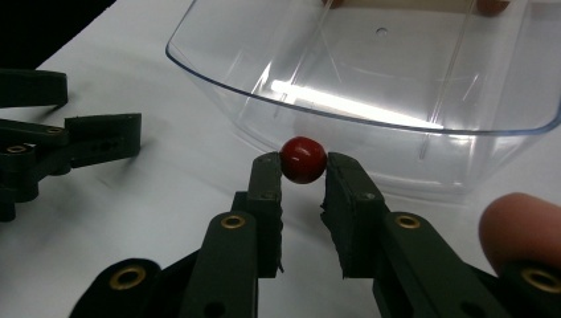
camera to the small red ball at <303, 159> distance pls
(A) 9 cm
(B) 18 cm
(C) 35 cm
(D) 68 cm
(A)
